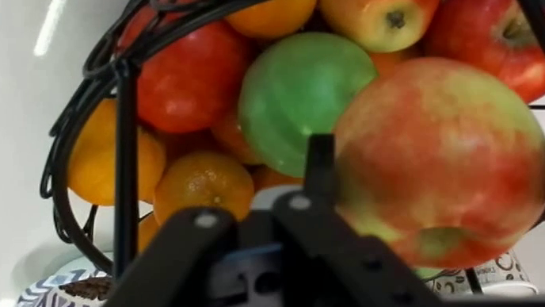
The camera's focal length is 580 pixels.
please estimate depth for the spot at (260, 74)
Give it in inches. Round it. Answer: The spot at (260, 74) sits about 11 inches away.
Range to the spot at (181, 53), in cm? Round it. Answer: Roughly 27 centimeters.
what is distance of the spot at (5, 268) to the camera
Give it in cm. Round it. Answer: It's 55 centimeters away.
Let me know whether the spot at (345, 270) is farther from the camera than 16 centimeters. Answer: Nope
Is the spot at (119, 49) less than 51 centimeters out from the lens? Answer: Yep
